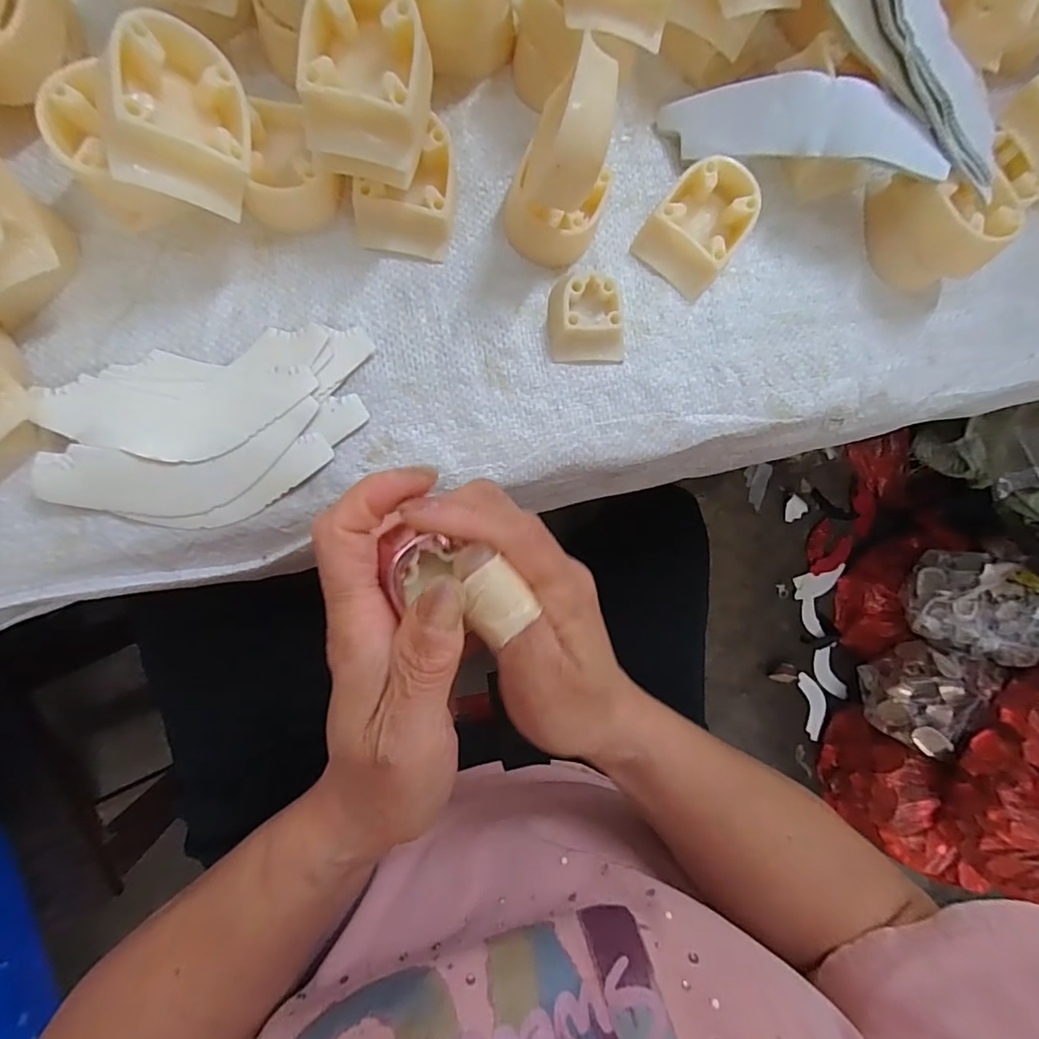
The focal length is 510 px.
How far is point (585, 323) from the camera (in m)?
0.253
